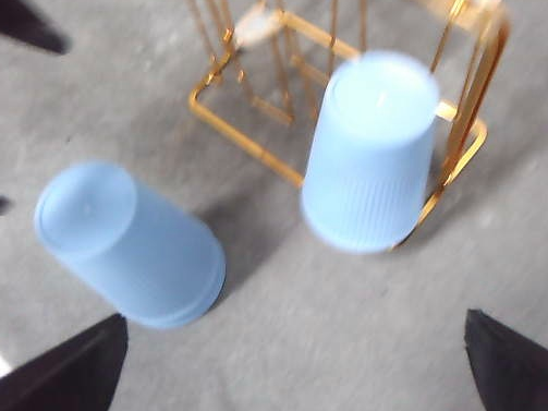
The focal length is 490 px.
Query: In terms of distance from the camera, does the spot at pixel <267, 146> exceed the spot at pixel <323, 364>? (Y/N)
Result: Y
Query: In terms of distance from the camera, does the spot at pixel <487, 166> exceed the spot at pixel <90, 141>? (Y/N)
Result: N
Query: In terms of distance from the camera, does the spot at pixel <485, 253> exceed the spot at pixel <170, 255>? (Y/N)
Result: Y
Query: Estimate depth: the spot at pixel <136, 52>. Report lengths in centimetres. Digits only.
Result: 47.5
